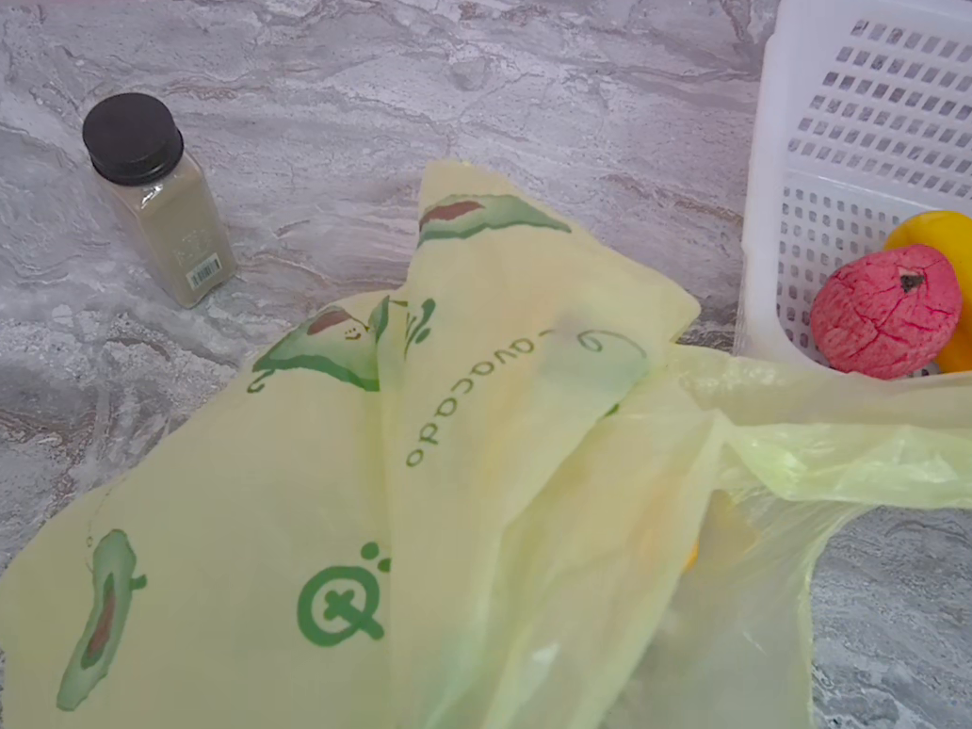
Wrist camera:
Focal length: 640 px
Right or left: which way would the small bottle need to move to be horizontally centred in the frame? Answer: right
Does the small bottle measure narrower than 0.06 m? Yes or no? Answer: yes
